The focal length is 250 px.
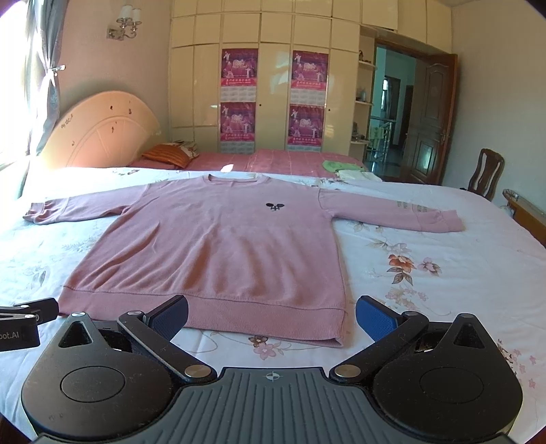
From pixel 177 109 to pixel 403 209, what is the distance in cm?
254.8

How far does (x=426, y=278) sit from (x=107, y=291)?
1.602ft

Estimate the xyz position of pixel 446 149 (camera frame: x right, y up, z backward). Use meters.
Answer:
(2.070, 1.044, -2.416)

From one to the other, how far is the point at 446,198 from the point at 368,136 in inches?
99.31

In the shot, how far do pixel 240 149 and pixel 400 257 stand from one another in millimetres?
2453

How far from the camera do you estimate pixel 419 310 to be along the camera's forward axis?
0.302 meters

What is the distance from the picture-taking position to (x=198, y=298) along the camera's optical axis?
1.027 ft

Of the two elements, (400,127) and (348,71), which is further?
(400,127)

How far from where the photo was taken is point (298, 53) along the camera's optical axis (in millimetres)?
2064

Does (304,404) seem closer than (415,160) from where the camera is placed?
Yes

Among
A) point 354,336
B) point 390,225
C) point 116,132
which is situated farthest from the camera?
point 116,132

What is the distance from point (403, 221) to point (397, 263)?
169 mm

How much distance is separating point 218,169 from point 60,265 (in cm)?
156.9

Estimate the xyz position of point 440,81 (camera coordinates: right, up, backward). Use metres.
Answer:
(2.053, 1.902, -2.200)

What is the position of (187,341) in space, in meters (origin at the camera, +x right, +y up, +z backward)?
(-0.095, -0.116, -0.256)

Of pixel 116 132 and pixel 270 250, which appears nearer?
pixel 270 250

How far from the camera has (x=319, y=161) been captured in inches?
74.93

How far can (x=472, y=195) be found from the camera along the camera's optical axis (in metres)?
0.717

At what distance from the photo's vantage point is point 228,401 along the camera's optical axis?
1.90 inches

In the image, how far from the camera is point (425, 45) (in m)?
1.983

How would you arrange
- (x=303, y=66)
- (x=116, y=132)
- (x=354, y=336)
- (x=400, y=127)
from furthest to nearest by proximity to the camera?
(x=400, y=127) > (x=303, y=66) > (x=116, y=132) > (x=354, y=336)

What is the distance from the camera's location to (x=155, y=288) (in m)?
0.321

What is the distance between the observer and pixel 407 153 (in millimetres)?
3252
